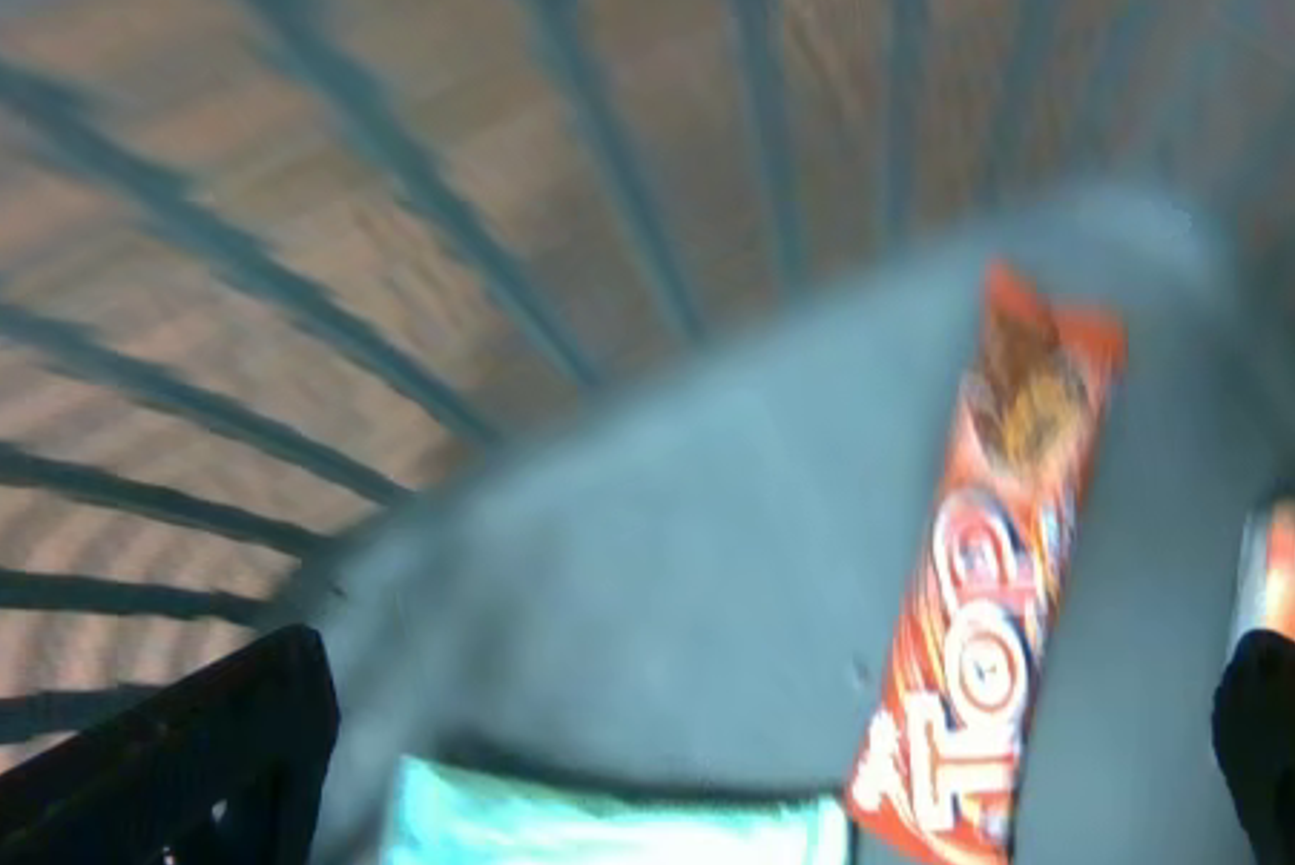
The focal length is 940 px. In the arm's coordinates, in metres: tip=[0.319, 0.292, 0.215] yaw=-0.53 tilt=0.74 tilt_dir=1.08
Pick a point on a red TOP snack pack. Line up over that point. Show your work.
Red TOP snack pack: pixel (928, 794)
Spot straight below the gripper: (784, 642)
Error right in the image ≈ 0.041 m
Error up in the image ≈ -0.041 m
Image right, in the arm's axes = (cos(yaw), sin(yaw)) = (cos(-0.53), sin(-0.53)) = (0.863, -0.506)
Image up, in the arm's axes = (-sin(yaw), cos(yaw)) = (0.506, 0.863)
Move = error right · image right + error up · image up = 0.041 · (0.863, -0.506) + (-0.041) · (0.506, 0.863) = (0.015, -0.056) m
Target = tip + move = (0.319, 0.292) + (0.015, -0.056) = (0.334, 0.236) m
Distance to move = √(0.015² + (-0.056)²) = 0.058 m
Lined up already (within 0.02 m)? 0.058 ≥ 0.02, so no
